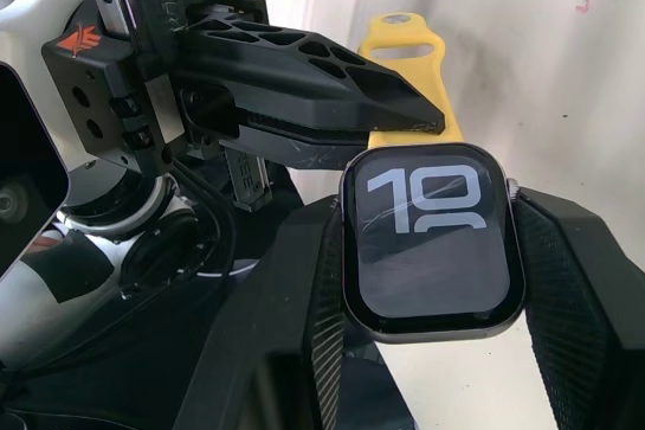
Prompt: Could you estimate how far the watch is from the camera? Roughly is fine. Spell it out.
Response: Nine centimetres.

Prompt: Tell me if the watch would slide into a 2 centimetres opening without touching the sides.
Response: Nope.

